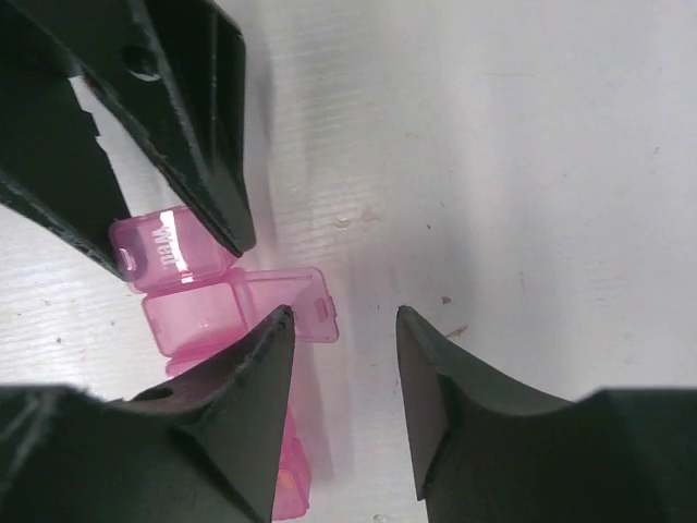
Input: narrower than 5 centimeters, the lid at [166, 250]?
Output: Yep.
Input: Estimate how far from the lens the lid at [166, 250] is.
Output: Approx. 15.4 centimeters.
